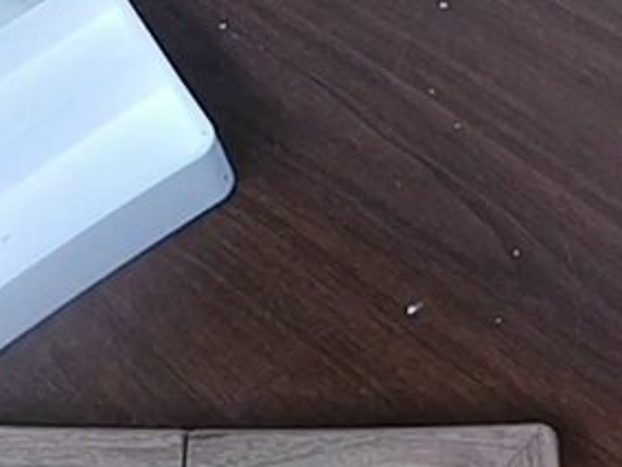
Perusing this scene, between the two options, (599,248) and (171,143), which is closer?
(599,248)

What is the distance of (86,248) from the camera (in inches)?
12.76

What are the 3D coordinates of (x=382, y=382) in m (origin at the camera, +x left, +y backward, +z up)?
(-0.030, -0.306, -0.062)

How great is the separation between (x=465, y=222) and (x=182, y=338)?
13.8 centimetres

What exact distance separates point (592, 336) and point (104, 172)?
9.87 inches

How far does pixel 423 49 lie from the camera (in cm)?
38.2

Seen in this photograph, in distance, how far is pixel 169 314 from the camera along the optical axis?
336 mm

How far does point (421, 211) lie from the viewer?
33.9 centimetres

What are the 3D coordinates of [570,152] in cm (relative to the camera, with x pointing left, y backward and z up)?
(-12.3, -34.1, 4.1)

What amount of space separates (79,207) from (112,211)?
0.06m

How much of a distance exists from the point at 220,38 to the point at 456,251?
0.602ft

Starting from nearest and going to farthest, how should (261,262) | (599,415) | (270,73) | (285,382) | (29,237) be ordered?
(599,415) < (285,382) < (261,262) < (29,237) < (270,73)

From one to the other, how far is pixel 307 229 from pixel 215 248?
4.4cm

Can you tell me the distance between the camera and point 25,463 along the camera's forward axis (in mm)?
288

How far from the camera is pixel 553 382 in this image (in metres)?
0.29

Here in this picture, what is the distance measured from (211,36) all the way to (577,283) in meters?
0.24

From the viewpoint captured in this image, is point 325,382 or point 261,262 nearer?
point 325,382

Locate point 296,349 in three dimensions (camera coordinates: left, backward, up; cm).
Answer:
(0.6, -31.8, -5.0)

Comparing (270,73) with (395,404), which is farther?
(270,73)

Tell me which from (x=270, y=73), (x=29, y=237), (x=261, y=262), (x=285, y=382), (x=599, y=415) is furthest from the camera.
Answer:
(x=270, y=73)

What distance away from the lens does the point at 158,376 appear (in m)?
0.32

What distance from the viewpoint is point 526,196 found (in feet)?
1.10

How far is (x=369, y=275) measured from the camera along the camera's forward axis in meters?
0.33
